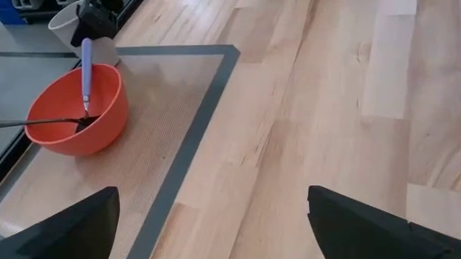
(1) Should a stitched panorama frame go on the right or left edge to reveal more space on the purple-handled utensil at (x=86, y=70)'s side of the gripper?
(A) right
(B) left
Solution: B
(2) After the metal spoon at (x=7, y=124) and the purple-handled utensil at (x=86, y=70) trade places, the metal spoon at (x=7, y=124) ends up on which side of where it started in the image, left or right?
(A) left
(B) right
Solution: B
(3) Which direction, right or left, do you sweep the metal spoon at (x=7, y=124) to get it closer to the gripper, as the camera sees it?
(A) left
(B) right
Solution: B
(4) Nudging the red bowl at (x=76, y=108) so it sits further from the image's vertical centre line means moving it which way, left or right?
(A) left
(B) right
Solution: A
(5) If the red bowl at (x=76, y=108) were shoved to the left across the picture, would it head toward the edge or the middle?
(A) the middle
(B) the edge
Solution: B
